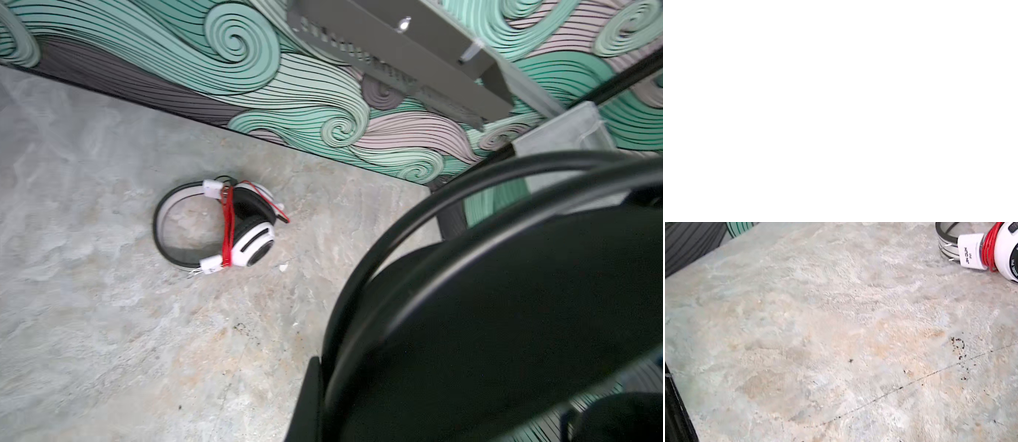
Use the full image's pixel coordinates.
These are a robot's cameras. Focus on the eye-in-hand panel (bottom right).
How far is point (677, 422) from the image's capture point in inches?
15.58

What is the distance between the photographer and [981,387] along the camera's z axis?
281mm

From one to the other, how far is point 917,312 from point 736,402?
0.250 m

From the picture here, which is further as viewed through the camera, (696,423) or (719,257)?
(719,257)

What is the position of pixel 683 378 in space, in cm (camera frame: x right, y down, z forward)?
(-20.0, 5.9, 43.7)

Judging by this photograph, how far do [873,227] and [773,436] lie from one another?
0.356 metres

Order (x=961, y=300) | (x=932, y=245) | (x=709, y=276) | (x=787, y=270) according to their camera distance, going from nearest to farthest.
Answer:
1. (x=961, y=300)
2. (x=932, y=245)
3. (x=787, y=270)
4. (x=709, y=276)

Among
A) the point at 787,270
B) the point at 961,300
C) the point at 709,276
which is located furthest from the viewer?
the point at 709,276

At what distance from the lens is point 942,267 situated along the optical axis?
39.9 cm

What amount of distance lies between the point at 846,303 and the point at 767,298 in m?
0.133

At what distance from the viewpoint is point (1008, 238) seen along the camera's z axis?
292 millimetres

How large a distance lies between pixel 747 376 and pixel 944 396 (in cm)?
25.3

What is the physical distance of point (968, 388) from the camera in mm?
286

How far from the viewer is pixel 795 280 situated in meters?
0.484

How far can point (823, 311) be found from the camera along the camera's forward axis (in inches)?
16.75

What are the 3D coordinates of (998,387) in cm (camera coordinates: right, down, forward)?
(17.0, 5.7, 27.4)

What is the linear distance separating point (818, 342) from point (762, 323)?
0.330ft

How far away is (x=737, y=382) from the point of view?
0.402m

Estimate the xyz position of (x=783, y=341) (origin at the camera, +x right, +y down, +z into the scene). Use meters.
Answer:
(-0.073, 0.013, 0.417)

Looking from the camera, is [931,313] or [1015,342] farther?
[931,313]

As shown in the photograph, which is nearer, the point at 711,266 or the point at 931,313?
the point at 931,313

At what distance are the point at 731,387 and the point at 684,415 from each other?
6.5cm

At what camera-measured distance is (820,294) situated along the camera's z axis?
17.68 inches
